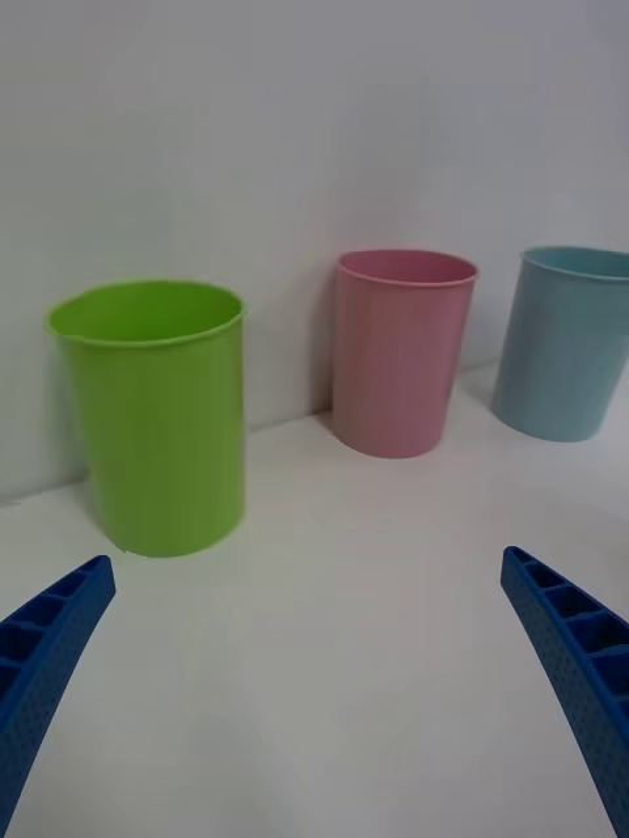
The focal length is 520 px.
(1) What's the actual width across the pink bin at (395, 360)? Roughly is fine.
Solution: About 146 millimeters across.
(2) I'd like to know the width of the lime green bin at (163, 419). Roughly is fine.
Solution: Approximately 142 millimeters.
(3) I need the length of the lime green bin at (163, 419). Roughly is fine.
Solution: 264 millimeters end to end.
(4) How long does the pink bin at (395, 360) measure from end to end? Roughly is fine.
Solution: 261 millimeters.
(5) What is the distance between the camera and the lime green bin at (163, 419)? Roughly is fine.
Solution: It's about 408 millimeters away.
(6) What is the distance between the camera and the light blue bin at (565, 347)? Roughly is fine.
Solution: The light blue bin at (565, 347) sits about 618 millimeters away.
